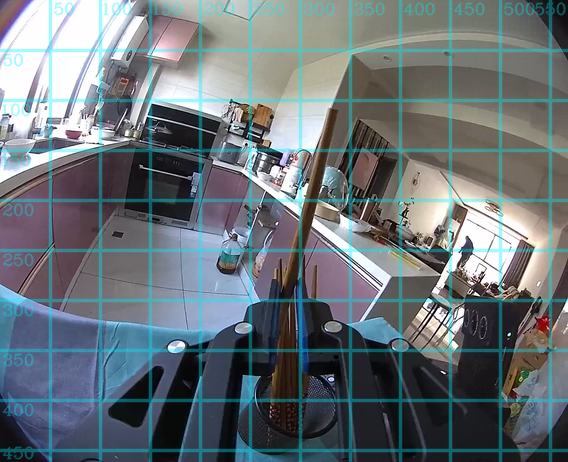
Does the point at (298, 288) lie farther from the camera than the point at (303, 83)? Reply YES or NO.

NO

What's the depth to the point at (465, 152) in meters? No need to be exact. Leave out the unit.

2.2

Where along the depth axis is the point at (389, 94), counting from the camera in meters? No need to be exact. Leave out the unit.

2.1

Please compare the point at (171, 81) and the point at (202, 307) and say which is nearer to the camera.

point at (202, 307)

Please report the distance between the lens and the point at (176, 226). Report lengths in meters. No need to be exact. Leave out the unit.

2.2

